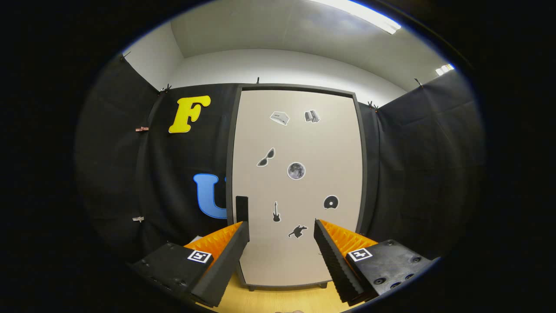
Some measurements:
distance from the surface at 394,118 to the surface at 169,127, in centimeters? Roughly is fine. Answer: Close to 165 centimeters.
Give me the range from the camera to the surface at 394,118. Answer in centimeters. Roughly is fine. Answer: I'd estimate 80 centimeters.
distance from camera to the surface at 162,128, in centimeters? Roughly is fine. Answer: The camera is 71 centimeters from the surface at 162,128.
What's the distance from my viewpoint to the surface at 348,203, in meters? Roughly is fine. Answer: The depth is 0.34 meters.
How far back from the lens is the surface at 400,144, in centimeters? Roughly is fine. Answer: That's 76 centimeters.
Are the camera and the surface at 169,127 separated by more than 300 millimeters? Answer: yes
